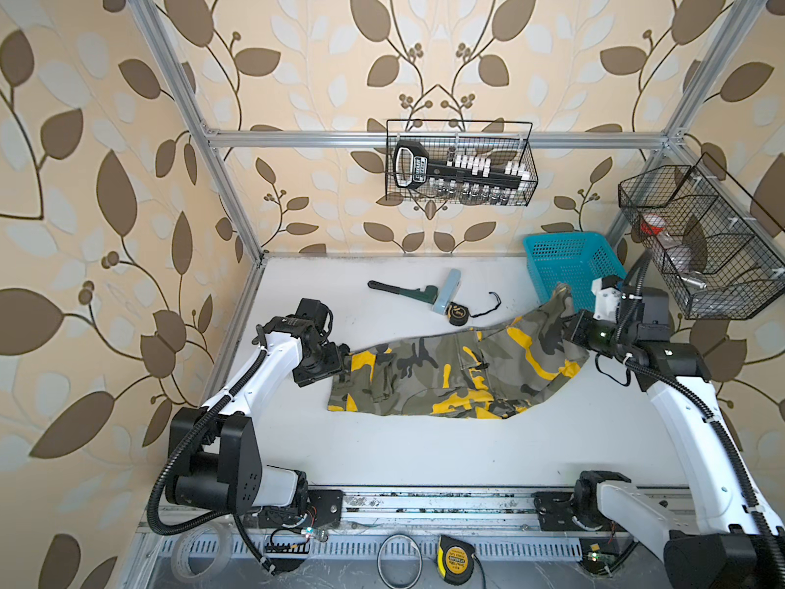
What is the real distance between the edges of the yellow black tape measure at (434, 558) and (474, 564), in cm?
7.4
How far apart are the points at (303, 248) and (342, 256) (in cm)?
14.3
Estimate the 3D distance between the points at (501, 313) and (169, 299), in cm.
87.2
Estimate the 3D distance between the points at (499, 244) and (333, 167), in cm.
59.2
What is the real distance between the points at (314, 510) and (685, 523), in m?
0.64
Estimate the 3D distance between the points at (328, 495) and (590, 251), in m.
1.02
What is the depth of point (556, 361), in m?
0.81
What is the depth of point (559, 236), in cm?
116.6
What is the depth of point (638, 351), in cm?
52.6
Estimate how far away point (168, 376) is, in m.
0.83
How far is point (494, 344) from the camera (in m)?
0.95
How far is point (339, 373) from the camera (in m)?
0.78
